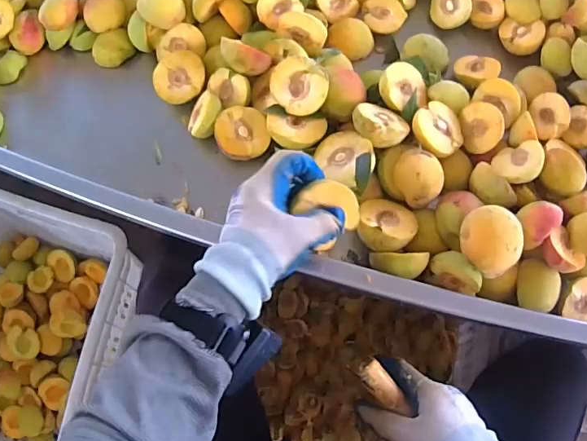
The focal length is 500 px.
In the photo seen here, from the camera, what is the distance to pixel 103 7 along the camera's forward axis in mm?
579

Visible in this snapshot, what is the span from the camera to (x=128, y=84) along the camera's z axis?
0.596 meters

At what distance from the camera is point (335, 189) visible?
431 mm

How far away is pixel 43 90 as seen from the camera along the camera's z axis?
59.2 cm

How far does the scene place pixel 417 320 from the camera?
2.499 feet

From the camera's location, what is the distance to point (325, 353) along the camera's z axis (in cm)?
72.9

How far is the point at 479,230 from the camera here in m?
0.436

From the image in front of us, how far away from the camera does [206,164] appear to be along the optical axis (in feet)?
1.810

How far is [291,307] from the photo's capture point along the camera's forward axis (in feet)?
2.458

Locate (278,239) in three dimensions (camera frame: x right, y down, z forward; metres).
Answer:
(-0.012, 0.015, 0.387)
